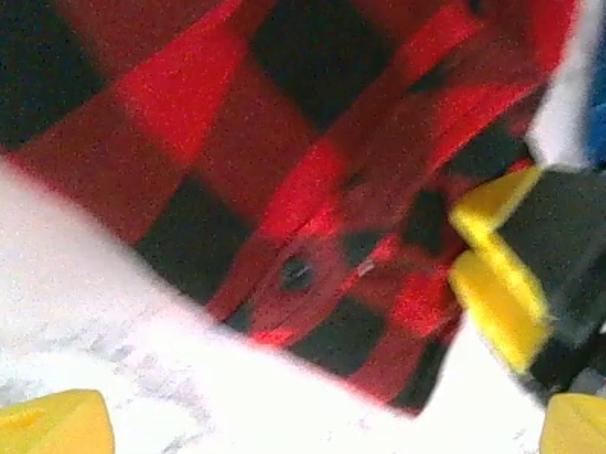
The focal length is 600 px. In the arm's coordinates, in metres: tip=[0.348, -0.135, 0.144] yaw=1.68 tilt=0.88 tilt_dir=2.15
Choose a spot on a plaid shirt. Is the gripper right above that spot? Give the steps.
Plaid shirt: pixel (248, 73)
Spot straight below the gripper: (21, 285)
Offset right in the image: about 0.058 m
Offset up in the image: about 0.066 m
Image right, in the arm's axes = (cos(yaw), sin(yaw)) = (cos(1.68), sin(1.68)) = (-0.109, 0.994)
Image up, in the arm's axes = (-sin(yaw), cos(yaw)) = (-0.994, -0.109)
Move = offset right * image right + offset up * image up = 0.058 * (-0.109, 0.994) + 0.066 * (-0.994, -0.109) = (-0.072, 0.050) m
New position = tip + move = (0.348, -0.135) + (-0.072, 0.050) = (0.276, -0.085) m
Distance to move = sqrt((-0.072)^2 + 0.050^2) = 0.088 m
Lined up (within 0.02 m)? 0.088 >= 0.02, so no
